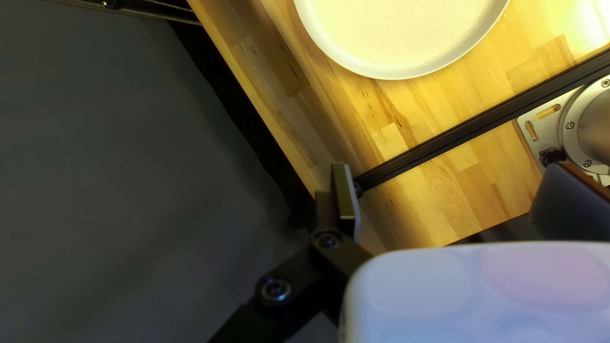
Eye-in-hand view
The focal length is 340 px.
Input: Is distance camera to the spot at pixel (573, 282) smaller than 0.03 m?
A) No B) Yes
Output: A) No
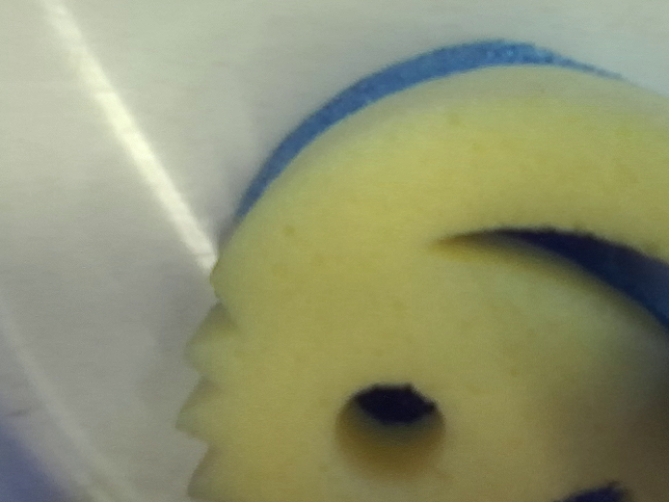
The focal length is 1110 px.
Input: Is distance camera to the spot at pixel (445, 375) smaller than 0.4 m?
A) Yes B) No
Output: A) Yes
